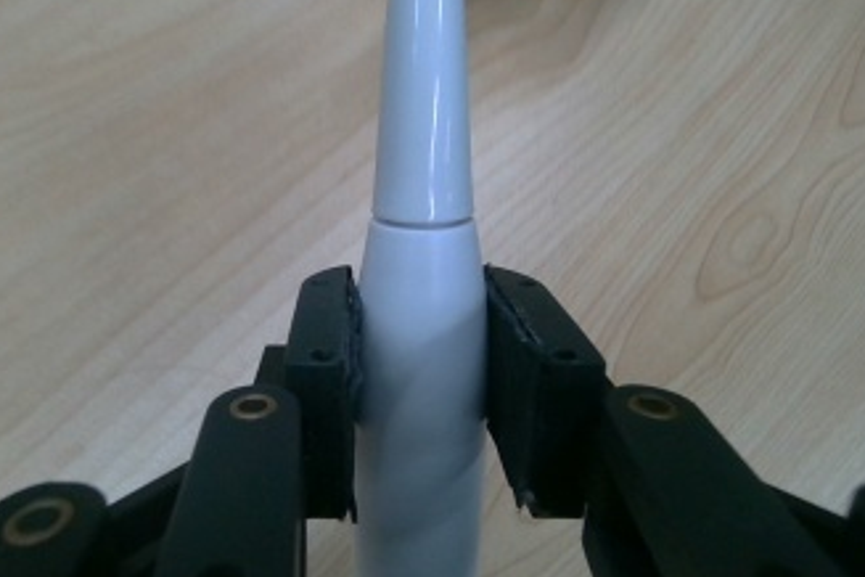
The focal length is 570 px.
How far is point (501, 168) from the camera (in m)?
0.21
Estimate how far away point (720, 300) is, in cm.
19.7
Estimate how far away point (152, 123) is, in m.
0.21
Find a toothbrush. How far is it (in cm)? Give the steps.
Location: (421, 284)
Endpoints: (360, 282), (481, 284)
Span in the image = sqrt((481 - 360)^2 + (284 - 282)^2) = 121 px
Real span ≈ 2.0 cm
Depth = focal length * real span / span in the image = 570 * 2.0 / 121 = 9.4 cm
